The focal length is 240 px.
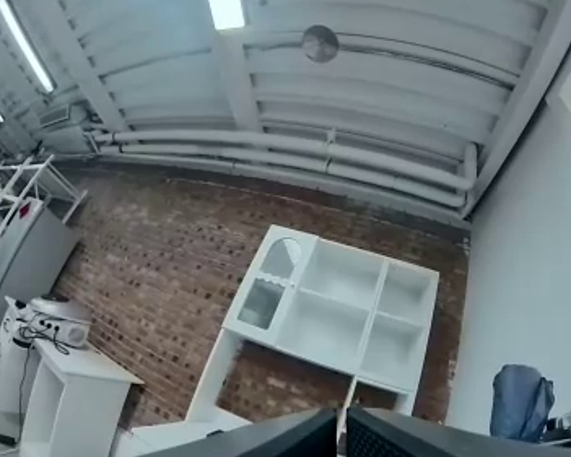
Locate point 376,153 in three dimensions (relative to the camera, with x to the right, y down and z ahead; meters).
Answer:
(0.565, -0.504, 1.545)

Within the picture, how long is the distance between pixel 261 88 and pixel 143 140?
1468mm

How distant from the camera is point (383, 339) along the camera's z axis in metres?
1.194

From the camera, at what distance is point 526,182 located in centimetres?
96.9

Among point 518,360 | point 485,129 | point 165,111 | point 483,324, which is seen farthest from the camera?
point 165,111

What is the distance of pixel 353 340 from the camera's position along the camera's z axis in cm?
121.9

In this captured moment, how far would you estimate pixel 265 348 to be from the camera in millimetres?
1365

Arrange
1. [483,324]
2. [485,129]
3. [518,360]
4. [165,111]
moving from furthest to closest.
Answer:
[165,111]
[485,129]
[483,324]
[518,360]

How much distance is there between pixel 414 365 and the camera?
0.905 m

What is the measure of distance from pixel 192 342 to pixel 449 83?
2.325 m

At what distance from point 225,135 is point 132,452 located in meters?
1.990

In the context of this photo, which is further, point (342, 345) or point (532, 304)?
point (342, 345)

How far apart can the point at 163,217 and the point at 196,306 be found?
3.227 ft

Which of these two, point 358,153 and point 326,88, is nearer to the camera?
point 358,153

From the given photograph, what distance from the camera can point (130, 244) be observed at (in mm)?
2115

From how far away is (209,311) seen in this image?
159.2 centimetres

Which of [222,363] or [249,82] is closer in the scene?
[222,363]

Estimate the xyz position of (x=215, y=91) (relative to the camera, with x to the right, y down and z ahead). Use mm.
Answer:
(-643, -1228, 2210)

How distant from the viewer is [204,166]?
2.498m

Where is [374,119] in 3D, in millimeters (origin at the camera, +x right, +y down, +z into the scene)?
(637, -855, 1797)

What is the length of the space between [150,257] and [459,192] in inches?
93.64

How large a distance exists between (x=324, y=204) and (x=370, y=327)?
1.142m

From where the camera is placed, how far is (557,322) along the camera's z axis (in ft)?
1.515
